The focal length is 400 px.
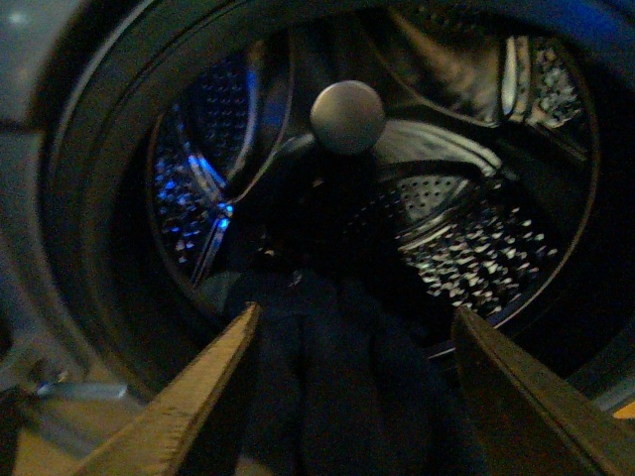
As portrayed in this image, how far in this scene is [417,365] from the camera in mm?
337

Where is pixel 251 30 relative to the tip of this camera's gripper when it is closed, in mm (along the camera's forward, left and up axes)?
(57, 37, 105)

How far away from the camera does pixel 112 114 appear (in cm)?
17.2

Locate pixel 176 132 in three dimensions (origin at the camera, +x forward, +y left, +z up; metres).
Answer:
(0.592, 0.212, 0.167)

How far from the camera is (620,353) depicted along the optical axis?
0.263 metres

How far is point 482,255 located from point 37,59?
0.573m

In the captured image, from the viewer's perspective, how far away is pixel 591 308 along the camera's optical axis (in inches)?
11.10

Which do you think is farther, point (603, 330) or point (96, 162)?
point (603, 330)

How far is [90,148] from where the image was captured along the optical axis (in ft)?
0.583

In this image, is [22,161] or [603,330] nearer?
[22,161]

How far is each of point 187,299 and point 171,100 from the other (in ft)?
0.594

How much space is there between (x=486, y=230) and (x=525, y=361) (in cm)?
57.6

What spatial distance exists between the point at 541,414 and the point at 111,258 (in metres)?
0.217

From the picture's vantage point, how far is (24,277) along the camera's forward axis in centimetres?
21.5

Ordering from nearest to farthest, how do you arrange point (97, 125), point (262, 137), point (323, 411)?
1. point (97, 125)
2. point (323, 411)
3. point (262, 137)

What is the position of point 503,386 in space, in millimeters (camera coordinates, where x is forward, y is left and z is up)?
(76, -36, -28)

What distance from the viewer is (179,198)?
579 mm

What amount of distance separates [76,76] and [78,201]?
5.8cm

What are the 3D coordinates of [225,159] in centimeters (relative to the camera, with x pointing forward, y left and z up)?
(64.1, 14.8, 13.7)

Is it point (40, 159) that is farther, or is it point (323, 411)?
point (323, 411)

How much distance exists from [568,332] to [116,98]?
0.331 metres

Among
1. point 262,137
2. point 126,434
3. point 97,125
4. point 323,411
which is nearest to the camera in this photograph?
point 126,434

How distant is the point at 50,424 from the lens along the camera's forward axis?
279 millimetres

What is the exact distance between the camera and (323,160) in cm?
63.2

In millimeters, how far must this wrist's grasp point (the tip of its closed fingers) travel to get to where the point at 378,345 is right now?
280

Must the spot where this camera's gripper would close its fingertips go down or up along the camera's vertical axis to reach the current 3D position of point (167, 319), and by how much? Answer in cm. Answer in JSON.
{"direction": "down", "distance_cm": 3.7}

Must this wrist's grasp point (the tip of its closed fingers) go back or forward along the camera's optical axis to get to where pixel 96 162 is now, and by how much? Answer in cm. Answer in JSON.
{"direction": "forward", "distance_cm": 7.9}
